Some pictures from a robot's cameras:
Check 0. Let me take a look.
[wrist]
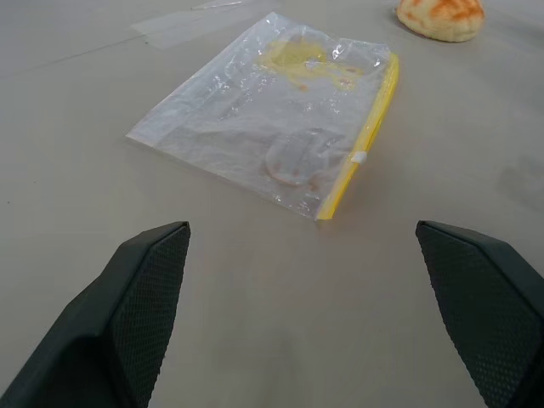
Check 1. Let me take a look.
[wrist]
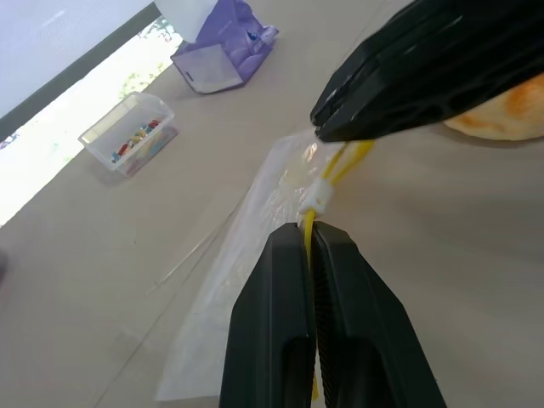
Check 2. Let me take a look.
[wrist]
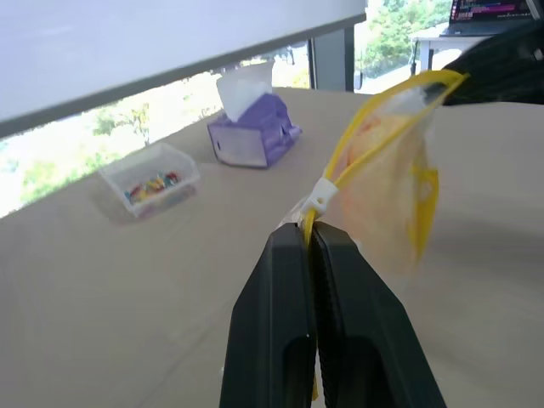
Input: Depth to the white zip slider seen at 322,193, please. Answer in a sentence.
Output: I'd say 99 mm.
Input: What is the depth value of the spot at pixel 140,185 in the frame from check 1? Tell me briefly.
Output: About 362 mm.
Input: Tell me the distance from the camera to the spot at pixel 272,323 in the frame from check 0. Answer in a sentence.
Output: That's 134 mm.
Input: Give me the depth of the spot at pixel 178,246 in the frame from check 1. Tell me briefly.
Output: Approximately 264 mm.
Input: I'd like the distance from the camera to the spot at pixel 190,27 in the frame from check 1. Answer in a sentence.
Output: It's 378 mm away.
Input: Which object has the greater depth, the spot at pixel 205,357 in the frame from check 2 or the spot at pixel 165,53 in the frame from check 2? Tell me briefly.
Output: The spot at pixel 165,53 in the frame from check 2.
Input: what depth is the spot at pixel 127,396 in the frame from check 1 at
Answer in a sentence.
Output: It's 195 mm away.
